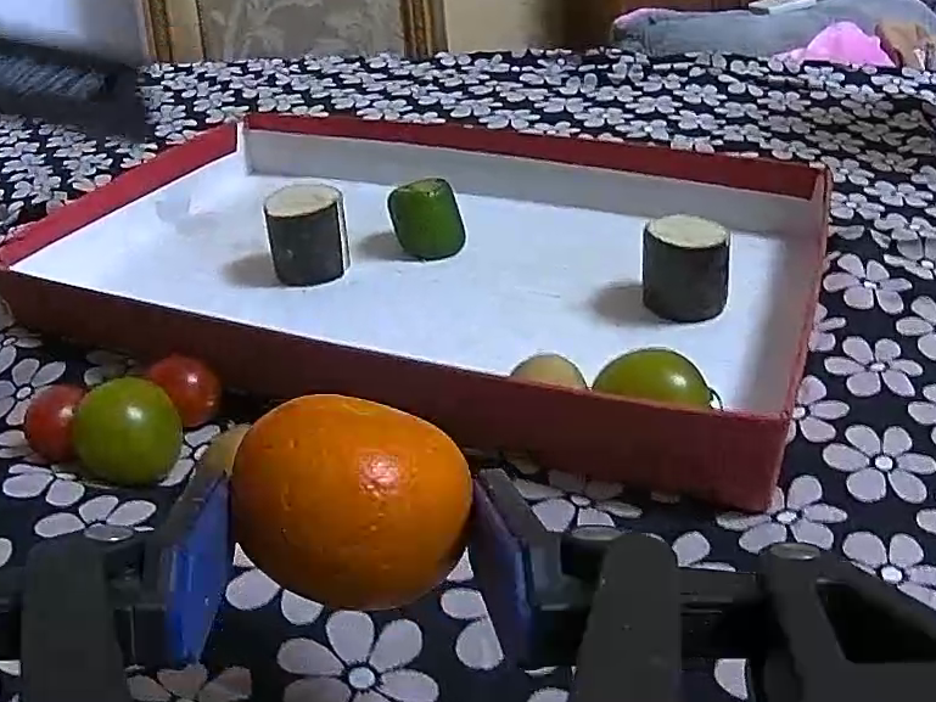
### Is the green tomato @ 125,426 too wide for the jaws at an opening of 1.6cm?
yes

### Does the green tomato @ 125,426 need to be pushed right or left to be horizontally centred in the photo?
right

